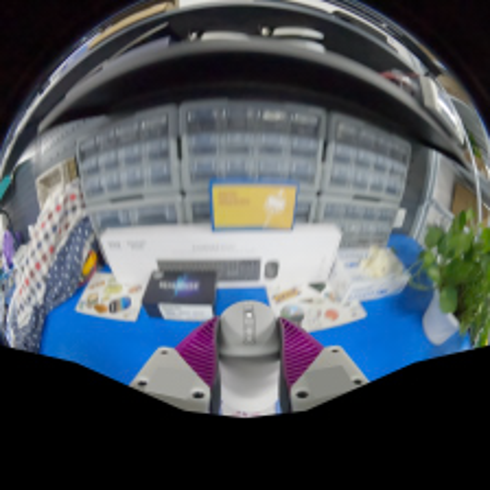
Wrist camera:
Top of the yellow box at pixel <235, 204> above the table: 228mm
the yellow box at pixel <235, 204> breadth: 74mm
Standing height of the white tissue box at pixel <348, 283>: 72mm
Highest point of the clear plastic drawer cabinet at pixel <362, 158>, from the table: 366mm
